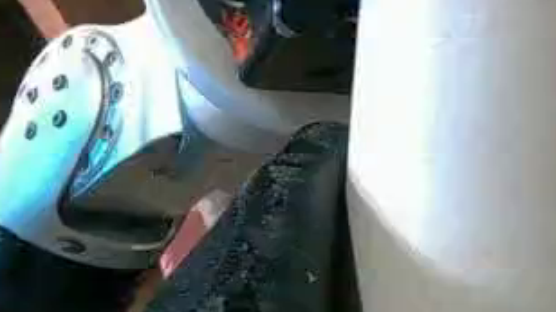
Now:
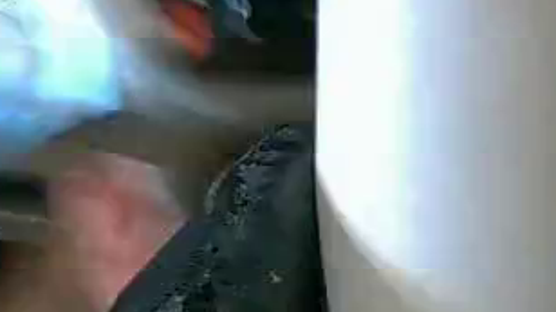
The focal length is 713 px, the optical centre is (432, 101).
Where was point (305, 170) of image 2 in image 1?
on the gripper
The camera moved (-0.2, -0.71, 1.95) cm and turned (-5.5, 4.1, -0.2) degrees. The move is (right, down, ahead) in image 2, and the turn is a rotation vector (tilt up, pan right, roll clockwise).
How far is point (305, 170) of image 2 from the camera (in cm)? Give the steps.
In image 1: it moves with the camera, so can't triangulate
Depth by eye ≈ 8.7 cm
